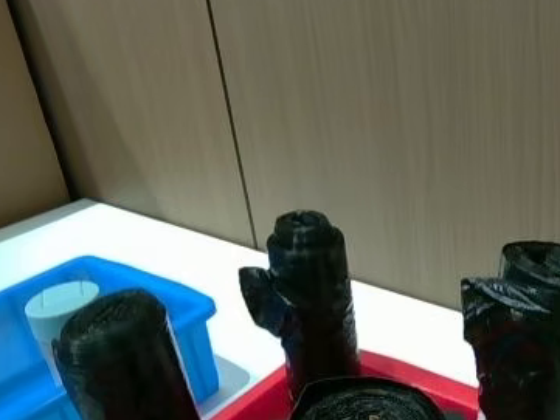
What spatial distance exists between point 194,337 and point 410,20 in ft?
0.895

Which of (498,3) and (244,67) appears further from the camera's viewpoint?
(244,67)

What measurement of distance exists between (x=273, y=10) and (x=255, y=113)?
106mm

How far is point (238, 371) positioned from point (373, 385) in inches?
13.44

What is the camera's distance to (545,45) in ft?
1.231

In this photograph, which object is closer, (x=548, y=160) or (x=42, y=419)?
(x=42, y=419)

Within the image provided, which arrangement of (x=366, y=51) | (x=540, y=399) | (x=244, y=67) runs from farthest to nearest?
(x=244, y=67), (x=366, y=51), (x=540, y=399)

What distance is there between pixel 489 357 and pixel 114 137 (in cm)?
68.7

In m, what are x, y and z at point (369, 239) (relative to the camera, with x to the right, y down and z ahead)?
(0.082, 0.027, 0.552)

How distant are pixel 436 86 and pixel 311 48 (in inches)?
4.99

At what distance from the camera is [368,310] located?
53.2cm

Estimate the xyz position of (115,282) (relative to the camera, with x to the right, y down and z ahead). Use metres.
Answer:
(-0.133, 0.060, 0.515)

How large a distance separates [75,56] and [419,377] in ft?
2.203

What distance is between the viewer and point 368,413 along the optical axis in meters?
0.144

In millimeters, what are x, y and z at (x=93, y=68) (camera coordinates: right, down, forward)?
(-228, -175, 802)

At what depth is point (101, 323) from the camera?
0.744ft

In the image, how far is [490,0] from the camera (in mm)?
392

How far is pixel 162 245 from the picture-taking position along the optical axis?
0.743 metres

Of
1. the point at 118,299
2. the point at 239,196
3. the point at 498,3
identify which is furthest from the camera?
the point at 239,196

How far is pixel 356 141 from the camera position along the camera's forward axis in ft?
1.716

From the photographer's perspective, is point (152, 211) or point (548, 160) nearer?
point (548, 160)

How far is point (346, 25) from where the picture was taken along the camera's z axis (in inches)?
19.19

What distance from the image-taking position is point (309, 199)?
593 millimetres
